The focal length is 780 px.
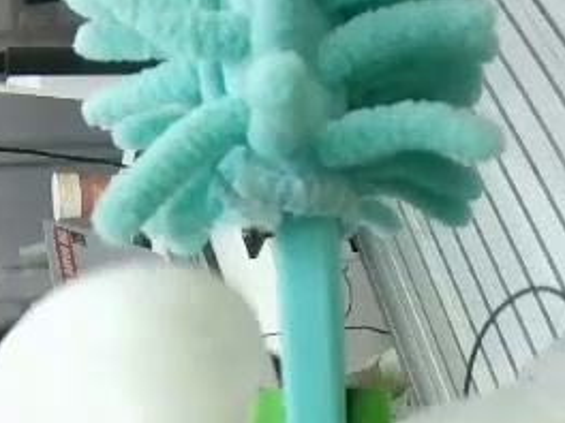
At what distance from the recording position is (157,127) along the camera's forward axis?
0.398 ft

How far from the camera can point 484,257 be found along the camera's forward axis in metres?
0.650

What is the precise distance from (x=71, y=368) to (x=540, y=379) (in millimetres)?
234

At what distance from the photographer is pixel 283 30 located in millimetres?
106

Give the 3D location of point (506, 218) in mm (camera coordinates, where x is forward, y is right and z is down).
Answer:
(622, 185, 5)

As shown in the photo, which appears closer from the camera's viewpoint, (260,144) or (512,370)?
(260,144)

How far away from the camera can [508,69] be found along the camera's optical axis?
60.5cm

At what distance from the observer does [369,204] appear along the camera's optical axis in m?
0.121

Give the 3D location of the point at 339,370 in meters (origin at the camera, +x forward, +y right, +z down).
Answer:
(0.117, 0.009, 0.024)

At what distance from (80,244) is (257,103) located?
1.064 meters

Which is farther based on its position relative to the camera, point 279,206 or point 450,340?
point 450,340

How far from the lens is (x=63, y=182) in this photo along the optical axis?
1387mm

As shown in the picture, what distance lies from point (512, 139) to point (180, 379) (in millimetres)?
437

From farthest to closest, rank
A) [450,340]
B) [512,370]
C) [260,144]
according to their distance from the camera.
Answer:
[450,340], [512,370], [260,144]

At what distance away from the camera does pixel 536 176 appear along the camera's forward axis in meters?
0.585

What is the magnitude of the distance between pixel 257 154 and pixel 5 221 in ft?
10.755

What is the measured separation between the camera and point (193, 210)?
11.6 centimetres

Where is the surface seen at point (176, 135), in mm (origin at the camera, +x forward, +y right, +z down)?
(110, -15, -11)

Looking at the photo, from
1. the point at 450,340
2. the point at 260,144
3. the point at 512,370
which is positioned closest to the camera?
the point at 260,144

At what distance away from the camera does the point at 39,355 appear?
0.257m

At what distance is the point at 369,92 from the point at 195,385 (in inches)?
6.35

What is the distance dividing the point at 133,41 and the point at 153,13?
10 millimetres
